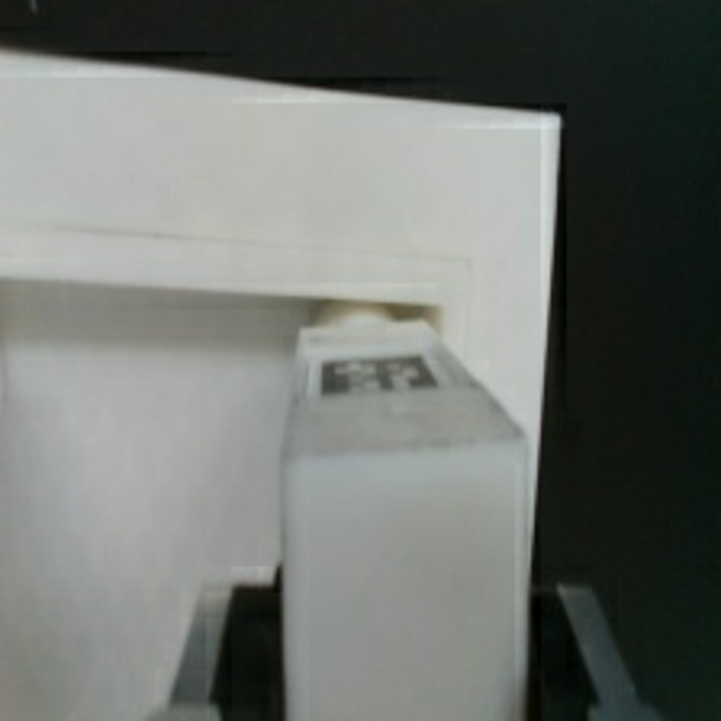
**Question:** Now find how far the point at (613, 342) is from the point at (403, 667). Answer in m.
**Answer:** 0.127 m

**Question:** Is the camera closer to the point at (403, 667) than to the point at (265, 284)?
**Answer:** yes

**Question:** Depth-wise, the point at (365, 284) or the point at (577, 246): which comes first?
**Answer:** the point at (365, 284)

**Question:** What's the 3D distance the point at (265, 284) to the point at (577, 246), in m?
**Answer:** 0.098 m

**Question:** Estimate depth: the point at (683, 104). Answer in m.
**Answer:** 0.156 m

**Question:** please estimate depth for the point at (4, 677)
Answer in m.
**Answer:** 0.157 m

**Question:** Range to the point at (613, 342), in m?
**Answer:** 0.164 m

